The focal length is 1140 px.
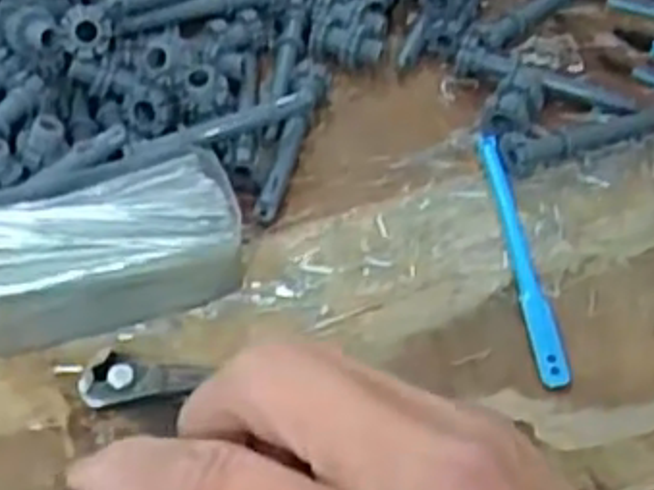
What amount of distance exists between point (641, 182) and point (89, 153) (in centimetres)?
26.9

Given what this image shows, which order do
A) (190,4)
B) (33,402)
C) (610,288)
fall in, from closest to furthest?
(33,402) < (610,288) < (190,4)

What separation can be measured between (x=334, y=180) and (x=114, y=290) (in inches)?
4.98

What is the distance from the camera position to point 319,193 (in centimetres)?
54.9

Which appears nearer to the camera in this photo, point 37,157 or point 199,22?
point 37,157

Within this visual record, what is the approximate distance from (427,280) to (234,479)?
0.29 meters

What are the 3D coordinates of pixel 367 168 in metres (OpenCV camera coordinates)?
(0.020, -0.038, 0.563)

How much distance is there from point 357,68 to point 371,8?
38mm

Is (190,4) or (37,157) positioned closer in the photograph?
(37,157)

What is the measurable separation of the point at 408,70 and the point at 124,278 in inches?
8.35

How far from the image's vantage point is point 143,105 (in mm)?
555

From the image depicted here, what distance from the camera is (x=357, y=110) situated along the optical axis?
0.59m

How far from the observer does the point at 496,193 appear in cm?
54.8

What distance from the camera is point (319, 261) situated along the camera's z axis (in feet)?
1.71

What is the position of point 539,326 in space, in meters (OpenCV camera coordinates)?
(0.093, 0.036, 0.498)

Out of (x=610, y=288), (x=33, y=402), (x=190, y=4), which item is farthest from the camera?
(x=190, y=4)

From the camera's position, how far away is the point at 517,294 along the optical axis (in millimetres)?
512

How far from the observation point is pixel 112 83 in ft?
1.83

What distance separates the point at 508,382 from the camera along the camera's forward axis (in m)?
0.48

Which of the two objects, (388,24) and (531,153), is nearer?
(531,153)

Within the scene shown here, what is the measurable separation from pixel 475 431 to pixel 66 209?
0.30m

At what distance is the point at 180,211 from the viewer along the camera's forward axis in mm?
507

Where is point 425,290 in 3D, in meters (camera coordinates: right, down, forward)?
(0.045, 0.020, 0.513)
